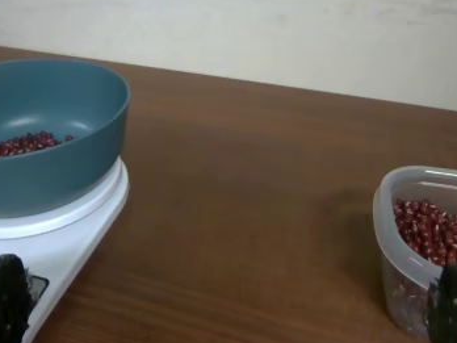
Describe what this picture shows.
A blue-green bowl holding some small dark red beans sits on a white device that looks like a scale at the left, and a clear plastic container with more of the beans stands at the right on a brown wooden table.
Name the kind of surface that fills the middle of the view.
A brown wooden tabletop
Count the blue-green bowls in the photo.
There is one blue-green bowl.
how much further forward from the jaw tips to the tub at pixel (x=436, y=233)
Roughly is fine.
The tub at pixel (x=436, y=233): 17 centimetres.
